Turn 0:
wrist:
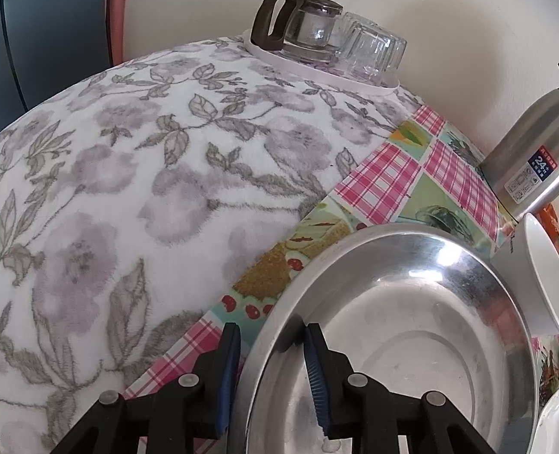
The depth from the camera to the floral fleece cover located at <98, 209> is 143 millimetres.
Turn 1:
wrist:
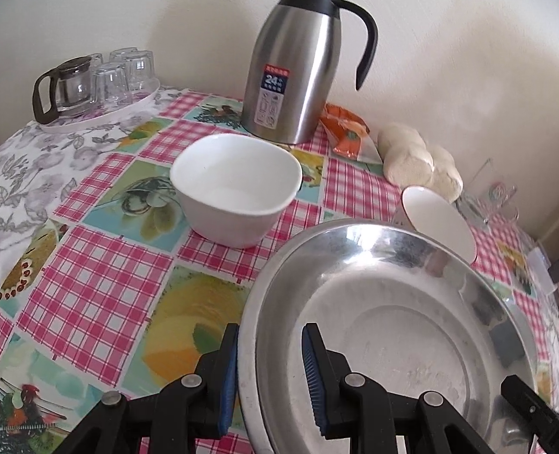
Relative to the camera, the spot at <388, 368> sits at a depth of 140 millimetres.
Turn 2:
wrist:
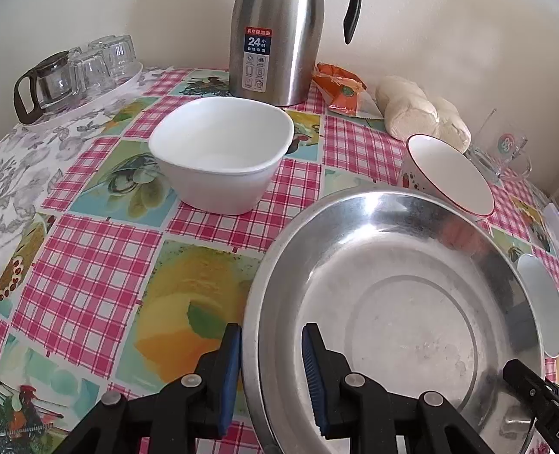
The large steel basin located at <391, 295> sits 165 millimetres from the camera.
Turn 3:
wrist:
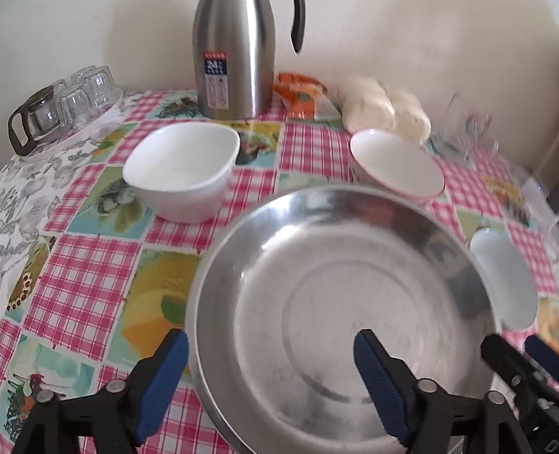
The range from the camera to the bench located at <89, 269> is 216 millimetres.
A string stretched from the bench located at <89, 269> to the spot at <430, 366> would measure 320 millimetres.
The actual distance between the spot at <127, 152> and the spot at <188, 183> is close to 140 millimetres.
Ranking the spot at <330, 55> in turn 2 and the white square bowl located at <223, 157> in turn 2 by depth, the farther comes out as the spot at <330, 55> in turn 2.
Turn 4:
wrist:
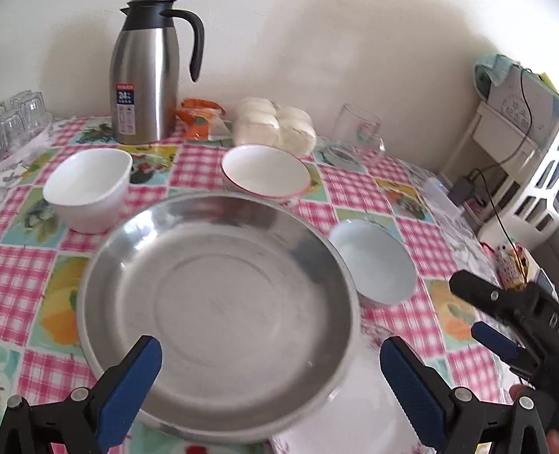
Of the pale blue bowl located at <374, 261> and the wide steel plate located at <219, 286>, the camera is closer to the wide steel plate.
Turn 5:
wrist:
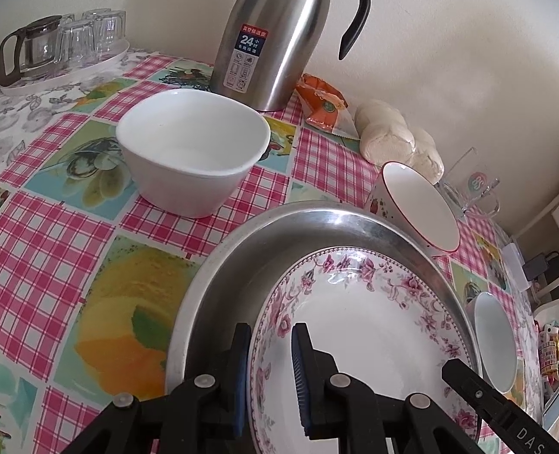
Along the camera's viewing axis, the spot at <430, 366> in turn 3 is 155 millimetres out.
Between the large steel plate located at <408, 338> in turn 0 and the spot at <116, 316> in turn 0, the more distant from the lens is the large steel plate located at <408, 338> in turn 0.
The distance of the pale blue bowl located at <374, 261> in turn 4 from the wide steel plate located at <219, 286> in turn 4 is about 187 millimetres.
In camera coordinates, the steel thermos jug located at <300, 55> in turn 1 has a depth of 302 millimetres.
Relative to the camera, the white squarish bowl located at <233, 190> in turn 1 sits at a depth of 293 millimetres.
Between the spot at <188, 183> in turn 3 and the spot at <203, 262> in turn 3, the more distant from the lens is the spot at <188, 183> in turn 3.
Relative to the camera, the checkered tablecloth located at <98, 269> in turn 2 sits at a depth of 174 millimetres.
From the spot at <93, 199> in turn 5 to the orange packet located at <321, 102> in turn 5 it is 310 millimetres.
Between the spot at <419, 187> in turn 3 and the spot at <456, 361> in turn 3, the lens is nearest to the spot at <456, 361> in turn 3.
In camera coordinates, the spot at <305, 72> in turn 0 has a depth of 308 millimetres.
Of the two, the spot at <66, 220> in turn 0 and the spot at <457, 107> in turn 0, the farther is the spot at <457, 107> in turn 0.
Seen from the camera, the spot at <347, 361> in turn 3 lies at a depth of 161 millimetres.
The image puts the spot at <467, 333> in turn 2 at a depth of 151 millimetres.
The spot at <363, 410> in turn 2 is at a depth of 55 millimetres.
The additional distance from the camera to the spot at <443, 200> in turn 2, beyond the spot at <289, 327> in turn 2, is 57 millimetres.
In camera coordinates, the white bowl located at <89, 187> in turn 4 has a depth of 299 millimetres.
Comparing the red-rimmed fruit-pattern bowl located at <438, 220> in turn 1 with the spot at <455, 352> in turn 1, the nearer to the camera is the spot at <455, 352> in turn 1.
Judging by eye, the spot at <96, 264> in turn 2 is 177 millimetres from the camera.
